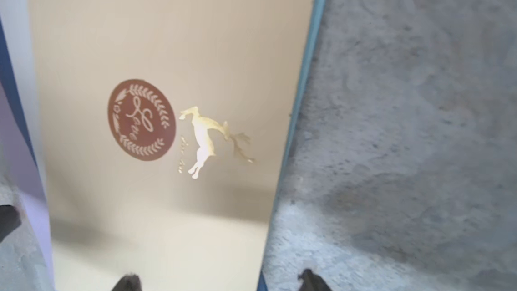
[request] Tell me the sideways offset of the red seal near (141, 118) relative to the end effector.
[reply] 3.4 cm to the left
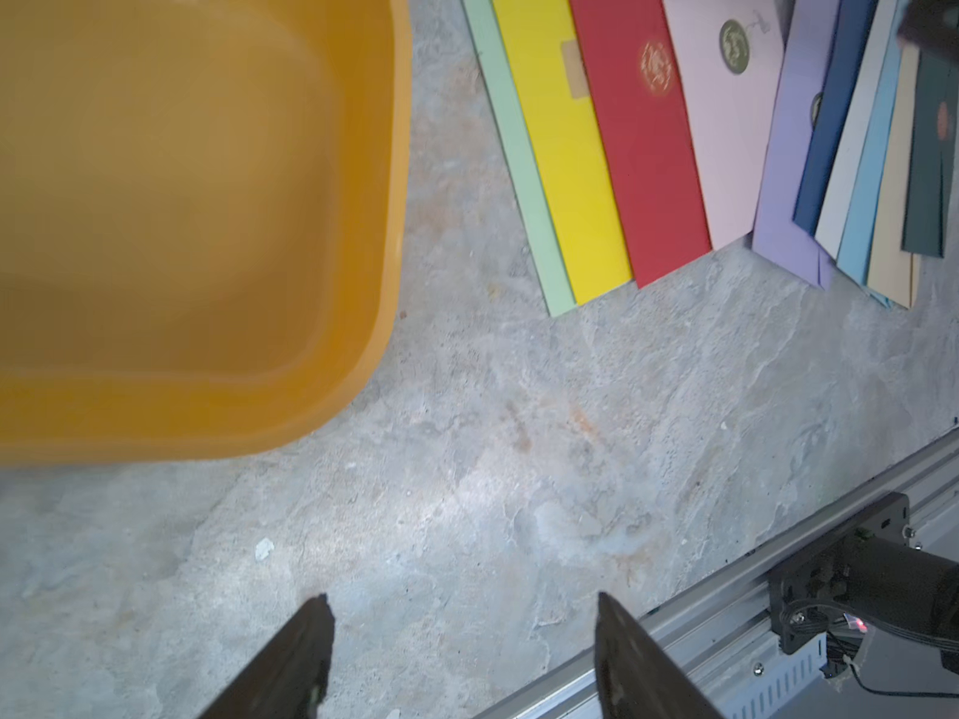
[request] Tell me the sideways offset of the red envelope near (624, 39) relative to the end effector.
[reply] 9.0 cm to the right
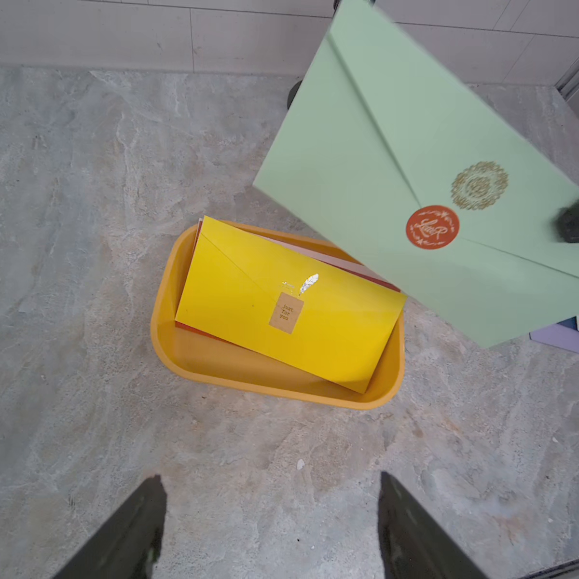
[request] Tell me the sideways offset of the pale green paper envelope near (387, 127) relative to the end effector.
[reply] 6.4 cm to the right
